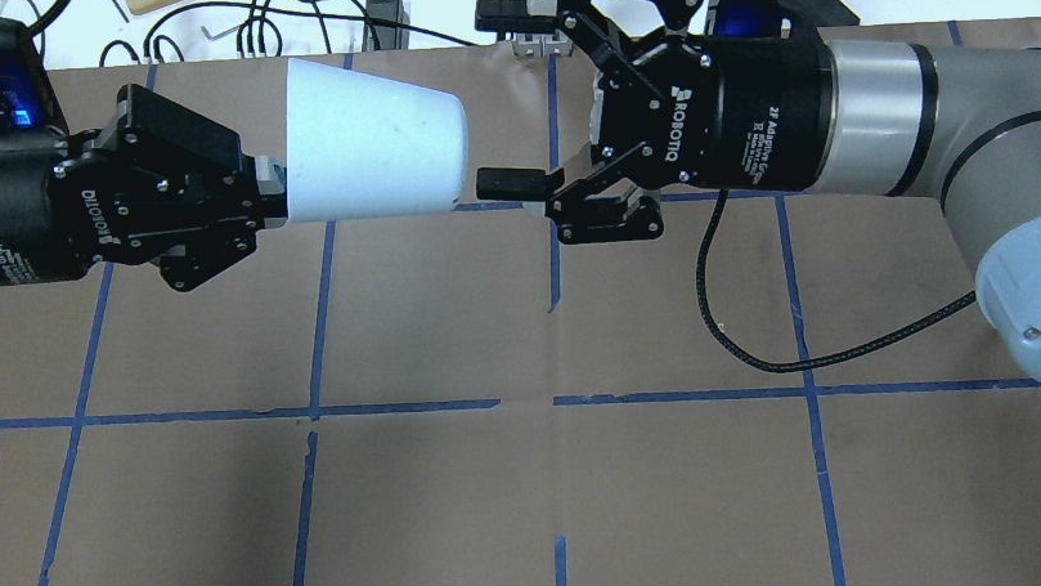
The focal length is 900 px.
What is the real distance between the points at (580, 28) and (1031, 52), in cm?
22.7
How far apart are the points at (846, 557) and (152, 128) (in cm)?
65.3
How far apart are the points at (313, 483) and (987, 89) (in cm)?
65.0
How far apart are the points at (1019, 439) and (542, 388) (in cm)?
45.2
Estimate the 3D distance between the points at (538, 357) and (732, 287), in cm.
21.4
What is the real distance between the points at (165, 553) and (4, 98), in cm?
48.1
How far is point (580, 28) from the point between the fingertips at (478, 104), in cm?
6.9
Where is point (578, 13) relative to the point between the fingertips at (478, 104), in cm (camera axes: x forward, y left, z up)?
-4.6, -4.9, 2.6
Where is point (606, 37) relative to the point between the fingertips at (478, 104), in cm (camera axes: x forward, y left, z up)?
-3.8, -6.3, 1.8
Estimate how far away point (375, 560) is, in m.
0.829
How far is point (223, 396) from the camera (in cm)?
90.7
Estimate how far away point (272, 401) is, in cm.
90.0
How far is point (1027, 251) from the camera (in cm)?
37.2
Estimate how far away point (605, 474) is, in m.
0.849
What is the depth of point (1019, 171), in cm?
39.4
